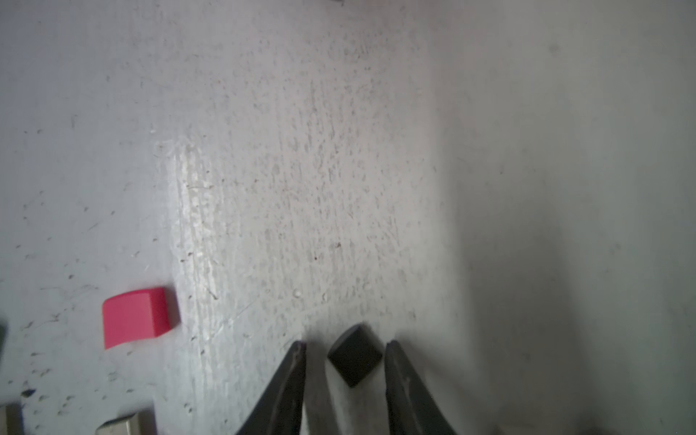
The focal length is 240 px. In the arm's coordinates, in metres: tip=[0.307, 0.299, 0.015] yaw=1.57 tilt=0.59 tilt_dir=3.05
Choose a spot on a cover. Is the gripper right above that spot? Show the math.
Cover: at (355, 356)
Going straight down, the gripper lands at: (347, 354)
Gap right in the picture ≈ 0.003 m
Gap up in the picture ≈ -0.001 m
Picture right, in the arm's axes = (cos(yaw), sin(yaw)) = (cos(1.57), sin(1.57)) = (0.001, 1.000)
Picture up, in the arm's axes = (-sin(yaw), cos(yaw)) = (-1.000, 0.001)
Move = gap right × picture right + gap up × picture up = 0.003 × (0.001, 1.000) + (-0.001) × (-1.000, 0.001) = (0.001, 0.003) m
Goal = tip + move = (0.307, 0.299) + (0.001, 0.003) = (0.308, 0.302) m
Length of the move = √(0.001² + 0.003²) = 0.003 m
Lined up (within 0.02 m)? 0.003 < 0.02, so yes
